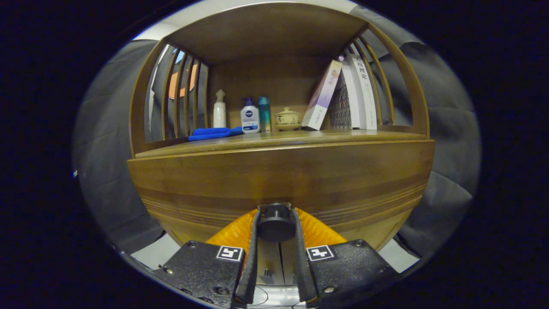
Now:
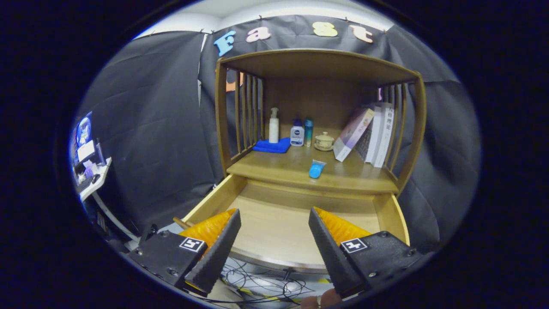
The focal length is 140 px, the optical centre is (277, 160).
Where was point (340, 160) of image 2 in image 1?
[315, 128]
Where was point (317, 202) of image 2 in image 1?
hidden
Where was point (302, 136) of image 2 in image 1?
[257, 118]
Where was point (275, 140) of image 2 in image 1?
[220, 126]
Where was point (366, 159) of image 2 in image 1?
[352, 125]
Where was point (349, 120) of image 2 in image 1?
[314, 89]
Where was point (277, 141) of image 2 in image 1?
[223, 127]
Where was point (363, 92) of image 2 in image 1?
[323, 62]
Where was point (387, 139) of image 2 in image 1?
[371, 91]
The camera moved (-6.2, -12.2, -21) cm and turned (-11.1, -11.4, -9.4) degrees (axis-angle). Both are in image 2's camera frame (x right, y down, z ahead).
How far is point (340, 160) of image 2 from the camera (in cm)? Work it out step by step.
In image 1: (315, 128)
Lens distortion: too large to triangulate
Estimated depth ≈ 47.8 cm
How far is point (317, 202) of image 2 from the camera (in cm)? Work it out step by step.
In image 1: hidden, so can't triangulate
Estimated depth ≈ 44.8 cm
